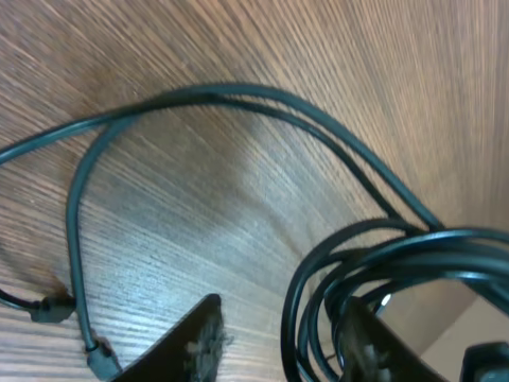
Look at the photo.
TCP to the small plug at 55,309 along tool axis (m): 0.040
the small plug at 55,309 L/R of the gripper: left
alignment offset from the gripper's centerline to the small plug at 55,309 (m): left by 0.100, down by 0.040
